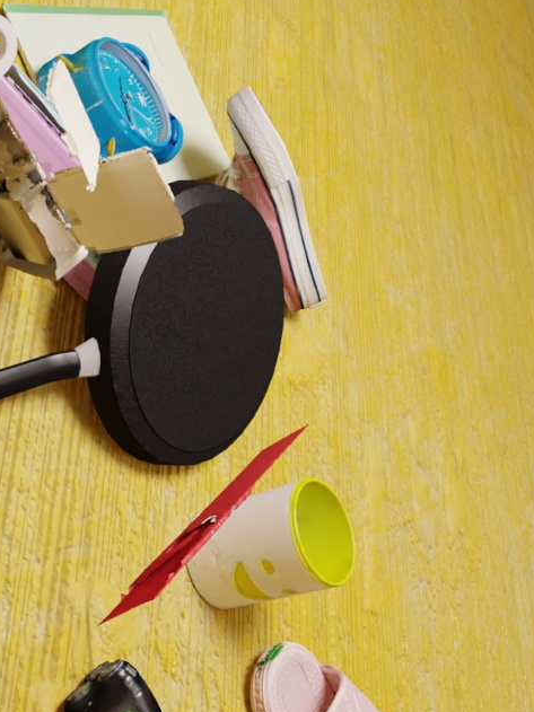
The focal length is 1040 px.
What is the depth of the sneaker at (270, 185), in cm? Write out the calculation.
Edges: (227, 102), (324, 299)
True size parallel to the image plane ≈ 21.0 cm
Size in pixels = sqrt((324 - 227)^2 + (299 - 102)^2) = 220 px
Depth = focal length * true size / size in pixels = 1040 * 21.0 / 220 = 99.3 cm
